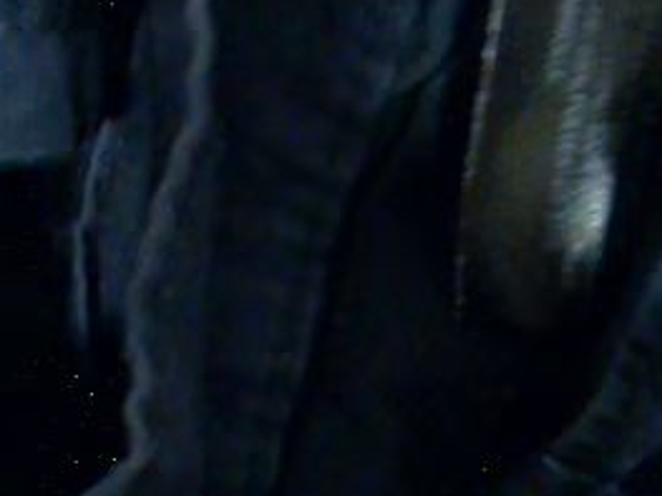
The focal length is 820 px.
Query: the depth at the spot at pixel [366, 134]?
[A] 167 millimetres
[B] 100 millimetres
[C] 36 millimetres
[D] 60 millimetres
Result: [B] 100 millimetres
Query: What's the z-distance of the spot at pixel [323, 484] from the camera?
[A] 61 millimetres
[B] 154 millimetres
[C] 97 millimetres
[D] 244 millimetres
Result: [C] 97 millimetres
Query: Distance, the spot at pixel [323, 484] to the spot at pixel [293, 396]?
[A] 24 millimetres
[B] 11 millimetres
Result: [B] 11 millimetres
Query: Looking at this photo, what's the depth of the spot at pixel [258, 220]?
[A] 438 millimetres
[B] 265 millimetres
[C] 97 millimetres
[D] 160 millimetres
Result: [C] 97 millimetres
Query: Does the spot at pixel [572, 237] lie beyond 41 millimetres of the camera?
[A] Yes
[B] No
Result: [A] Yes
